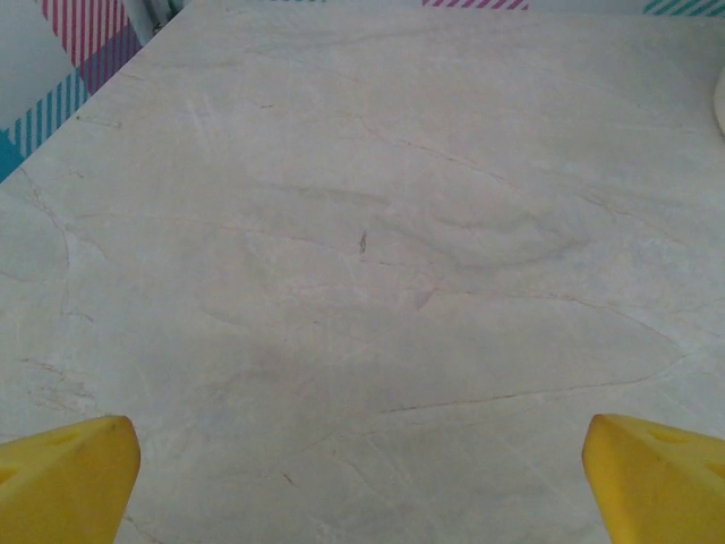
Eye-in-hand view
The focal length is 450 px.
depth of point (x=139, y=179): 0.25 m
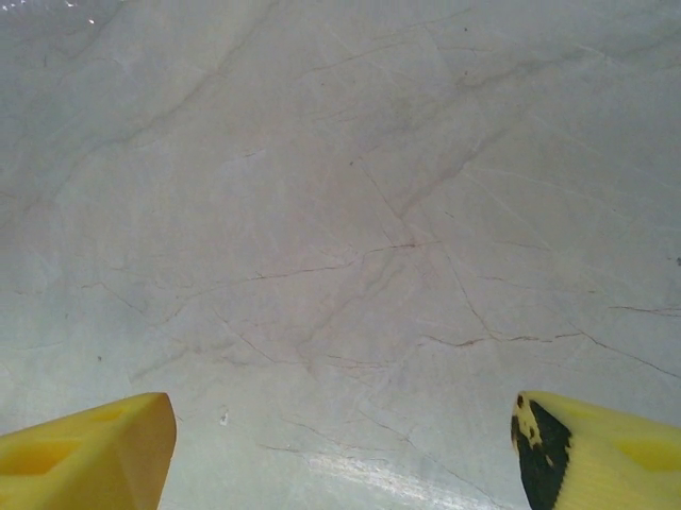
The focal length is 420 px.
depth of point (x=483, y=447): 0.18 m
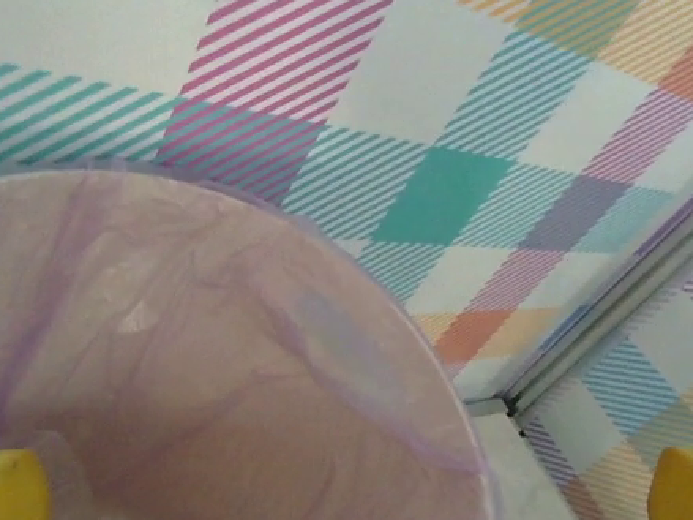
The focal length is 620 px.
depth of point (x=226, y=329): 0.35 m
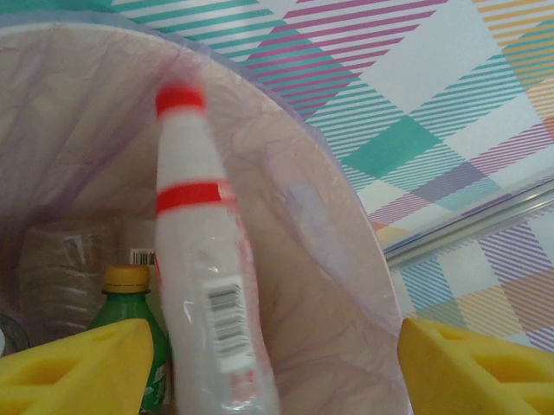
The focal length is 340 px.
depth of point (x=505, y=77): 0.31 m
